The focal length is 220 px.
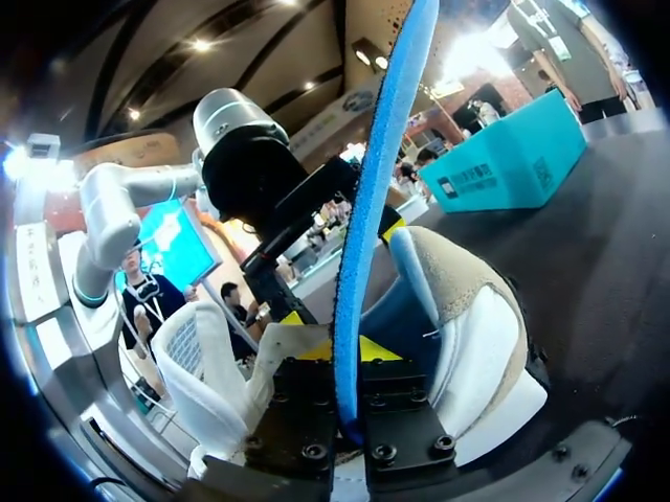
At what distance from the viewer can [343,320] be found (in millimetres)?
65

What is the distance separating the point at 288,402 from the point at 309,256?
1995mm

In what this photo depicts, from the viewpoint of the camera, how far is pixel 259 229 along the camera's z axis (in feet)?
0.595

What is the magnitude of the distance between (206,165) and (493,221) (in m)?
0.399

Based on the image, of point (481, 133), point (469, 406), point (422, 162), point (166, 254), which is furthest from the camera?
point (422, 162)

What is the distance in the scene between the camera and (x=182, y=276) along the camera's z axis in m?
1.177

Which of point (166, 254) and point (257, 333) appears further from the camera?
point (257, 333)

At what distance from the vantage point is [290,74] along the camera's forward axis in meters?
4.254

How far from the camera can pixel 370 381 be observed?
71mm

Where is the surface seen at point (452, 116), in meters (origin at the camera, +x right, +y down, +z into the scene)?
(2.885, -3.967, 4.792)

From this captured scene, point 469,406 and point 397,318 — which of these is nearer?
point 469,406

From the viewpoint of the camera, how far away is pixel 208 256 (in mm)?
1204

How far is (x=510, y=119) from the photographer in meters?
0.201

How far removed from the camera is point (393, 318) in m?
0.111

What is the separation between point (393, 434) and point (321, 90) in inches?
291.82

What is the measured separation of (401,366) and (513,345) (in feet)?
0.167

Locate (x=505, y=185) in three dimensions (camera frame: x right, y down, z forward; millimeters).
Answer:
(253, -117, 282)
